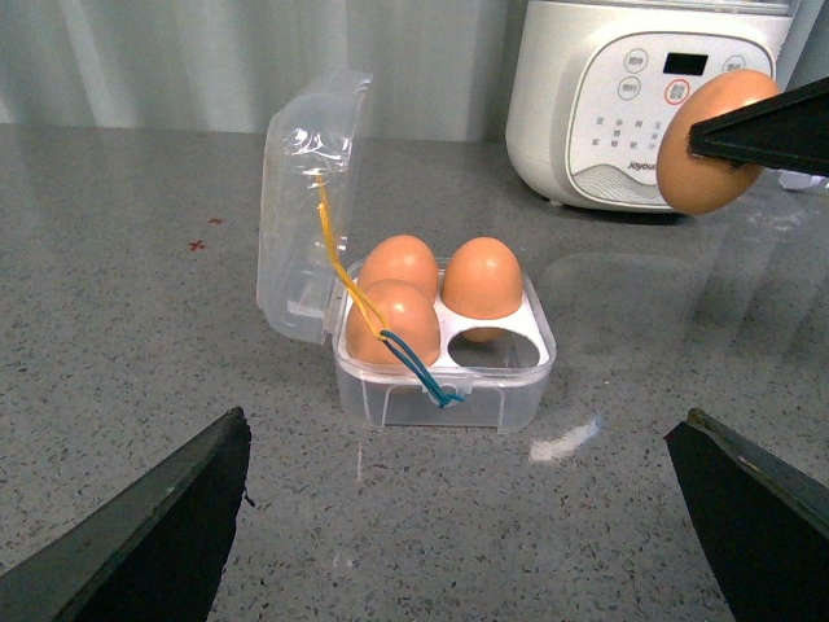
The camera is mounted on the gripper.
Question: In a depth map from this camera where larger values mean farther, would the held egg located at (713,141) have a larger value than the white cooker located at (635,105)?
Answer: no

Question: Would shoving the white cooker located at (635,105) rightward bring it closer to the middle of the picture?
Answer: no

